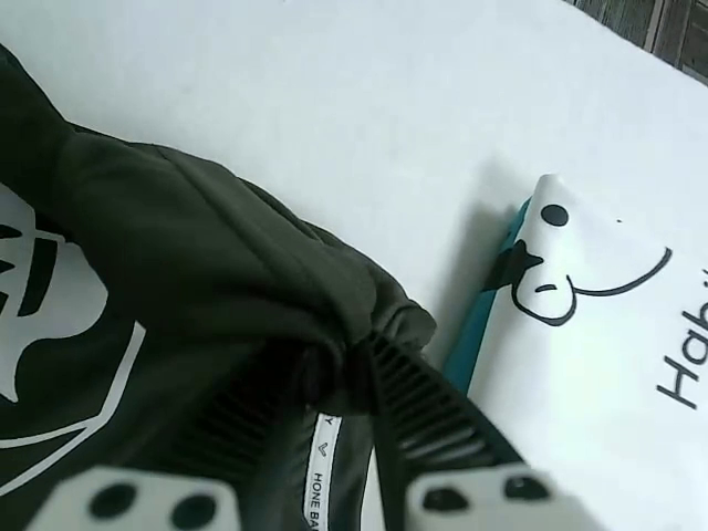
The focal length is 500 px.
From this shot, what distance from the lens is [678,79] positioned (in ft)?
0.945

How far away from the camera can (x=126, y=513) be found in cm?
6.9

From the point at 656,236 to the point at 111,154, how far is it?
0.263m

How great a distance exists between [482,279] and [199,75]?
0.160 m

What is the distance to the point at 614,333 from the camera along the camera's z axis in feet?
0.671

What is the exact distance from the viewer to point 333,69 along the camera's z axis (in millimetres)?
240

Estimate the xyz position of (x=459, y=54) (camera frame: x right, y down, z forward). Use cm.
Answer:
(5.7, -10.4, 25.7)

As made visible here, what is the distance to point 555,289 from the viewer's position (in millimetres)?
203

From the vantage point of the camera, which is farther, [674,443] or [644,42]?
[644,42]

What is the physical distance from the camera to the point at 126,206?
157mm

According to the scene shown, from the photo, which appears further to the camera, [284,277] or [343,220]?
[343,220]

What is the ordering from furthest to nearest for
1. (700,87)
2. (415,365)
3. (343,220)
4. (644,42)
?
(644,42), (700,87), (343,220), (415,365)

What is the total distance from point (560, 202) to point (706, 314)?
0.260ft

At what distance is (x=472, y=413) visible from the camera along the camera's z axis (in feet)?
0.315

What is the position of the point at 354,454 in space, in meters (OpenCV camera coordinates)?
(0.003, 0.076, 0.196)

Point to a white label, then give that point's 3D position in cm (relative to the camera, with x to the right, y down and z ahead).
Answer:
(322, 466), at (-1.0, 7.9, 19.1)

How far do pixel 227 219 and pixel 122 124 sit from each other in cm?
9.8

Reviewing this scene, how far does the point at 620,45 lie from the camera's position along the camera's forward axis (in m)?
0.282
